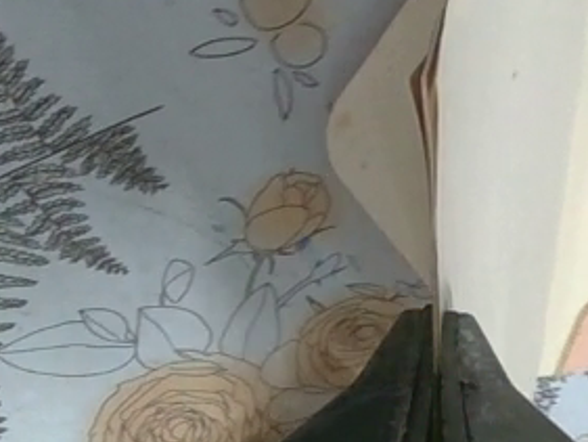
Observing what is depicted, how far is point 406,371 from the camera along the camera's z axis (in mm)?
111

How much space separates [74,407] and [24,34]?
3.13 inches

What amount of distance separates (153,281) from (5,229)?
0.095 ft

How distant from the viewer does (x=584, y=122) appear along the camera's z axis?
7.26 inches

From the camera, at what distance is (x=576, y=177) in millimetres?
192

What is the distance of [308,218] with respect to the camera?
0.184m

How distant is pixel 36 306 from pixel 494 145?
91 mm

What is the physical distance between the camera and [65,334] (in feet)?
0.604

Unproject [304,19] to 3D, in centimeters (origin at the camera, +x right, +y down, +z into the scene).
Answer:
(0.3, -3.6, 16.2)

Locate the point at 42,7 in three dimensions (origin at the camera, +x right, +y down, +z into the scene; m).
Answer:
(-0.039, -0.034, 0.150)

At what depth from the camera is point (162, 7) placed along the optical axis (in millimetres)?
155

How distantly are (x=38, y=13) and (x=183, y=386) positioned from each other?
8.5 centimetres

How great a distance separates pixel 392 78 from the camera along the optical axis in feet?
0.553

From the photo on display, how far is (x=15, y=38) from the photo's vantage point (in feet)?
0.499

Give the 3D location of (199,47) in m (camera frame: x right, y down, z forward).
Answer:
(-0.015, -0.030, 0.160)

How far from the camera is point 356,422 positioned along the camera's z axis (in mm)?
96

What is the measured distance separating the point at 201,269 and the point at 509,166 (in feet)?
0.210
